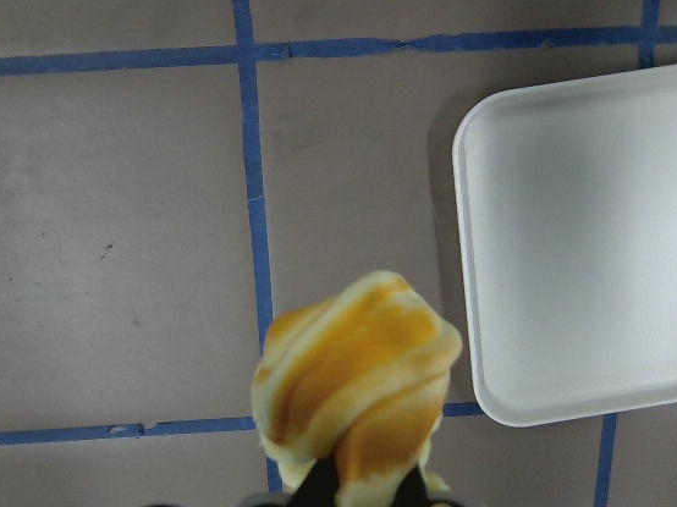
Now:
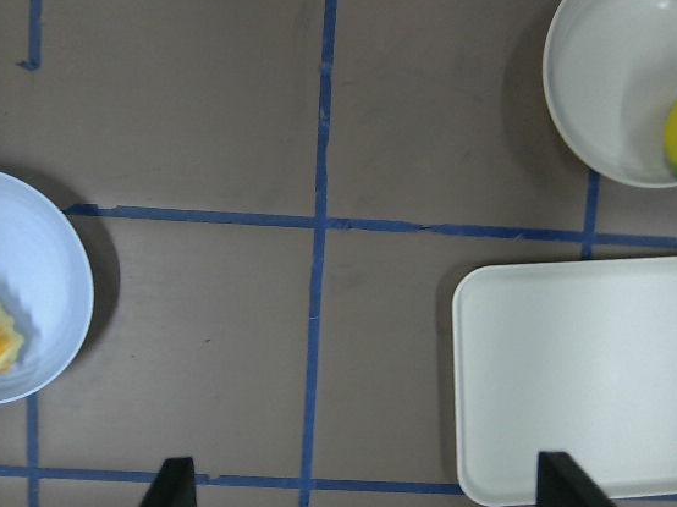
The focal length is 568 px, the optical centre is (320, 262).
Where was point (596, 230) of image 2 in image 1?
[661, 22]
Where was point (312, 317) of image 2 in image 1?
[252, 197]
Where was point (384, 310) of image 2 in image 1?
[355, 177]
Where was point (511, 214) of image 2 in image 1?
[531, 9]
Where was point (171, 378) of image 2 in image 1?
[69, 303]
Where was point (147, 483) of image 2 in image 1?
[63, 442]
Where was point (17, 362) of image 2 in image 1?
out of view
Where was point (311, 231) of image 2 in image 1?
[234, 67]
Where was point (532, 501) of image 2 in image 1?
[578, 415]
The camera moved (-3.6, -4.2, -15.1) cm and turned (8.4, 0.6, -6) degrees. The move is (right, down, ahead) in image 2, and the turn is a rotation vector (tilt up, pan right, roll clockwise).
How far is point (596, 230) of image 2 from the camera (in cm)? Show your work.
Same point in image 1: (661, 22)
Lens distortion: small
Without the rotation = (661, 22) rotated by (-8.4, -0.6, 6) degrees = (656, 150)
Disparity in y = 150 − 230 = -80 px
Pixels from centre = 150 − 262 = -112 px
Depth = (focal length × move down − pixels from centre × move ahead) ÷ disparity = (568 × (-4.2) − (-112) × (-15.1)) ÷ (-80) = (-2385.6 − 1691.2) ÷ (-80) = -4076.8 ÷ (-80) = 51.0 cm
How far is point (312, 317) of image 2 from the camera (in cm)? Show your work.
Same point in image 1: (252, 197)
Lens distortion: small
Without the rotation = (252, 197) rotated by (-8.4, -0.6, 6) degrees = (249, 273)
Disparity in x = 249 − 312 = -63 px
Pixels from centre = 249 − 320 = -71 px
Depth = (focal length × move right − pixels from centre × move ahead) ÷ disparity = (568 × (-3.6) − (-71) × (-15.1)) ÷ (-63) = (-2044.8 − 1072.1) ÷ (-63) = -3116.9 ÷ (-63) = 49.5 cm
